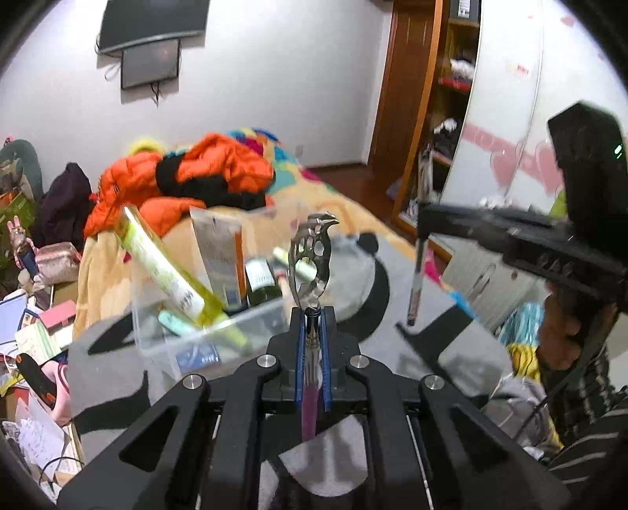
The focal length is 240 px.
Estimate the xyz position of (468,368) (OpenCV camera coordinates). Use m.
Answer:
(0.201, 0.150, 0.242)

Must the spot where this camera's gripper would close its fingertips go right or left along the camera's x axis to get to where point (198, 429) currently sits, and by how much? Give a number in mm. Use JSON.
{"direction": "left", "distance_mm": 33}

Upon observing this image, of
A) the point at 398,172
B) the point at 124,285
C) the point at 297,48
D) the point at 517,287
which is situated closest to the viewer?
the point at 124,285

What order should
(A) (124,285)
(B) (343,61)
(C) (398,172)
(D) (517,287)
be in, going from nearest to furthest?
(A) (124,285), (D) (517,287), (B) (343,61), (C) (398,172)

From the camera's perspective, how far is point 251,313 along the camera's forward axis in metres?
0.203

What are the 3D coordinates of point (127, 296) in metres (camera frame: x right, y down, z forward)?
(-0.420, 0.097, 0.415)

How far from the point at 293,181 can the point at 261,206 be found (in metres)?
0.210

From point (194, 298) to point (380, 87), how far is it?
262.2 cm

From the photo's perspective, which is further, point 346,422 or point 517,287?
point 517,287

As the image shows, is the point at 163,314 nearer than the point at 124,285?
Yes

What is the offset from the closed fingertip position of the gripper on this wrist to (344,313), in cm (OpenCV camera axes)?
(3.9, 4.2, 17.2)

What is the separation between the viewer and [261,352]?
0.820 feet

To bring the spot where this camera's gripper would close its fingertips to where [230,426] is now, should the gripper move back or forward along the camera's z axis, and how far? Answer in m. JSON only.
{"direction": "back", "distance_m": 0.082}

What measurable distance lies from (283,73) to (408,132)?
1.254 metres

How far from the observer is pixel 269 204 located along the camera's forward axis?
0.737 meters

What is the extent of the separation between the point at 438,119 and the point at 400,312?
1521 millimetres

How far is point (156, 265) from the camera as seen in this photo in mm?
223

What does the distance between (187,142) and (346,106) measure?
1.514 meters

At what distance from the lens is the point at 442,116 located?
1.250 m

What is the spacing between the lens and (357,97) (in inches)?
79.74

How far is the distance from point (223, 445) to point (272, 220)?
12.80 inches

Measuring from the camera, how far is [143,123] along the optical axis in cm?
114.9

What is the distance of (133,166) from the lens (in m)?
0.577

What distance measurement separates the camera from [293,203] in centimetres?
35.6

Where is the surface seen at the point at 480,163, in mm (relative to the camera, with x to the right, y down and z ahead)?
(917, -499, 1038)

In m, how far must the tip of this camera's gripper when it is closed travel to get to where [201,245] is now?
0.144

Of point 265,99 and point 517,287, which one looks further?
point 265,99
